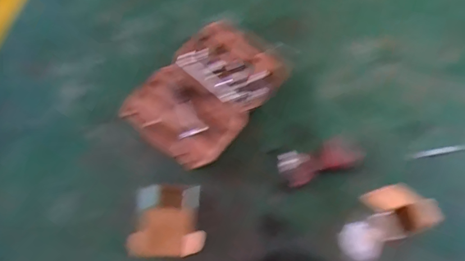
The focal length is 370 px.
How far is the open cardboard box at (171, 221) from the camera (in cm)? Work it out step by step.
Edges: (127, 237), (206, 237)
Actual span: about 26.4 cm
Span in the image = 206 - 127 = 79 px
Depth = focal length * actual span / span in the image = 370 * 26.4 / 79 = 123.6 cm
